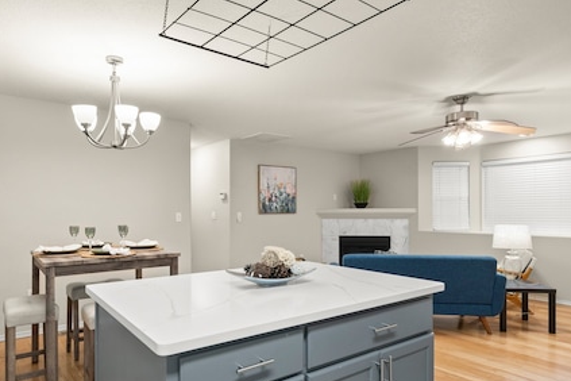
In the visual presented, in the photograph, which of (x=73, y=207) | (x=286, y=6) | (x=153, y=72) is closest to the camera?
(x=286, y=6)

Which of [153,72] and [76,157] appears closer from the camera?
[153,72]

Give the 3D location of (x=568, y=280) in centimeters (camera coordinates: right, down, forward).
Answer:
(369, 118, 543)

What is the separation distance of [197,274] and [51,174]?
262 centimetres

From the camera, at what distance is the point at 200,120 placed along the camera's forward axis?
474cm

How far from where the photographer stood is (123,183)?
427cm

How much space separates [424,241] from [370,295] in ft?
17.7

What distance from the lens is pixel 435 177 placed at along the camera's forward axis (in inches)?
267

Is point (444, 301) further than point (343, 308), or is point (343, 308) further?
point (444, 301)

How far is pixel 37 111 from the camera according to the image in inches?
150

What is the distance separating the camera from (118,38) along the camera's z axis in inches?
98.6

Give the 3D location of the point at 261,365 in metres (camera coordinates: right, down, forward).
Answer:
(-0.07, 0.52, 1.19)

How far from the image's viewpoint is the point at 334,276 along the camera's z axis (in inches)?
79.0

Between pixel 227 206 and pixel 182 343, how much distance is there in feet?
16.4

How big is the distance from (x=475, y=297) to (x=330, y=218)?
10.6 ft

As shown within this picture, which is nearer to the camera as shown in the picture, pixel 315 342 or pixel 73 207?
pixel 315 342

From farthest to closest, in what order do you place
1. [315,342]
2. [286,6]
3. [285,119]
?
[285,119]
[286,6]
[315,342]

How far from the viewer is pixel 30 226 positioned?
3720 mm

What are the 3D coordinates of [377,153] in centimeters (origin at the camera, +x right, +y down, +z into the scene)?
(162, -66, 732)

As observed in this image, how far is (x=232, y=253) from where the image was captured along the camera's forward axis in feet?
19.4

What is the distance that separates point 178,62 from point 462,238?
513cm

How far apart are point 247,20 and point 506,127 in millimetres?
2737

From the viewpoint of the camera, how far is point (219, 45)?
8.64 ft
